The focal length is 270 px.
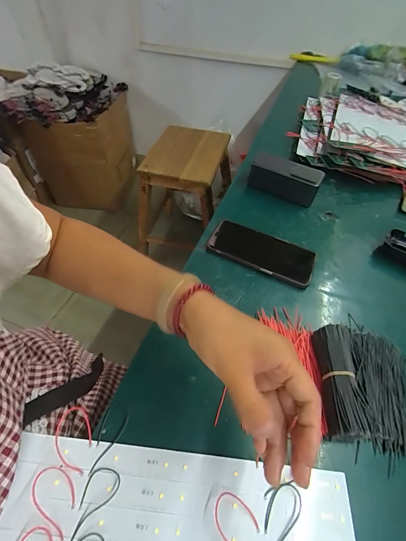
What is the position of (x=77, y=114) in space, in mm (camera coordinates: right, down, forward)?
(-547, -677, 1193)

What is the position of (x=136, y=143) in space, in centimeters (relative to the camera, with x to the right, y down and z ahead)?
(-37.8, -72.4, 156.8)

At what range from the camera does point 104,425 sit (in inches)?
10.93

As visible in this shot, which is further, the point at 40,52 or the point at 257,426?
the point at 40,52

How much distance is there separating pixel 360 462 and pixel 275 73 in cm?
124.7

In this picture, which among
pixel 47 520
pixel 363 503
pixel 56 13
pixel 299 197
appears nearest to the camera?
pixel 47 520

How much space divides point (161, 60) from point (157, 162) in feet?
2.00

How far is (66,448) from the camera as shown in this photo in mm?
261

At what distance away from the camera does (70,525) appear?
231 millimetres

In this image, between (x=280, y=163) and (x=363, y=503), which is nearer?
(x=363, y=503)

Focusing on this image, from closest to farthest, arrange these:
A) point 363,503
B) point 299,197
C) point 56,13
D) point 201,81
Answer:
point 363,503, point 299,197, point 201,81, point 56,13

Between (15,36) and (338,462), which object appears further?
(15,36)

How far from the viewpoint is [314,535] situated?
0.775 feet

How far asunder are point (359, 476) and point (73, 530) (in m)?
0.27

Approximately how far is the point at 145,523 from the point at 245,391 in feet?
0.52

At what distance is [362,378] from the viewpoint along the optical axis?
311mm

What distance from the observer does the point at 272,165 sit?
515mm

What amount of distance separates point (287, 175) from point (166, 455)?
1.520 feet

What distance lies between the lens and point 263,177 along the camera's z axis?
518 mm

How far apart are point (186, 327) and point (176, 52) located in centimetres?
132.6

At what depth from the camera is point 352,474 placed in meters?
0.27

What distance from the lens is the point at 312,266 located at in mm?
423

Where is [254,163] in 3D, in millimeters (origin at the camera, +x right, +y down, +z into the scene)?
(96, -199, 514)
